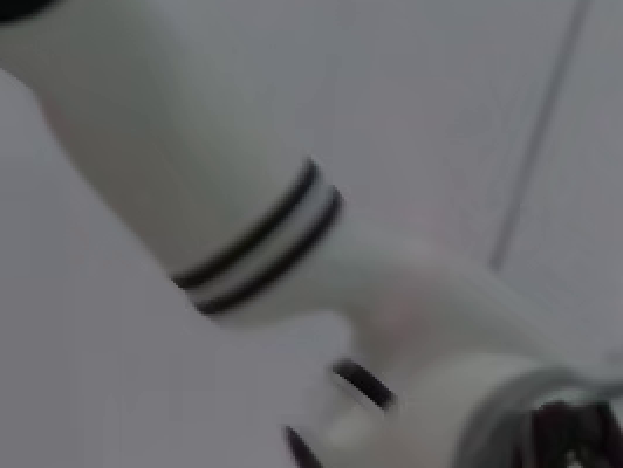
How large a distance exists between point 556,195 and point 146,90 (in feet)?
1.21

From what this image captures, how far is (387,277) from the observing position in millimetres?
458

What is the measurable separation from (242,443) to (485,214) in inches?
6.74

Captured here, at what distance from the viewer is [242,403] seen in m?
0.74

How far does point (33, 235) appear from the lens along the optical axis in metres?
0.73

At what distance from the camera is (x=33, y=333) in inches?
28.91

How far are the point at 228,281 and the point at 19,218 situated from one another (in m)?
0.32

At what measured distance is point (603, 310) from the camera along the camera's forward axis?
73.6cm

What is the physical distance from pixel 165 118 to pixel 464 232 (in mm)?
345

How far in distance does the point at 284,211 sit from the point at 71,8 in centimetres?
9.8

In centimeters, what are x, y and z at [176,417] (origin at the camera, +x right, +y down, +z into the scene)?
(-7.0, 9.5, 73.7)

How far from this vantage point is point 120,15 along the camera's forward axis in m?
0.39

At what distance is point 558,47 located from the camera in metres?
0.73

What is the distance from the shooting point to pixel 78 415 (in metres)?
0.74

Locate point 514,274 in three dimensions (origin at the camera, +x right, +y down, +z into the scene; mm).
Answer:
(101, 20, 735)

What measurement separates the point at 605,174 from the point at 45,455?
320 millimetres

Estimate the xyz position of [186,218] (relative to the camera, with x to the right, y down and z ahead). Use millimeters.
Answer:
(-38, -5, 429)

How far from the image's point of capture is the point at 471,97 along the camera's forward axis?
0.73 meters
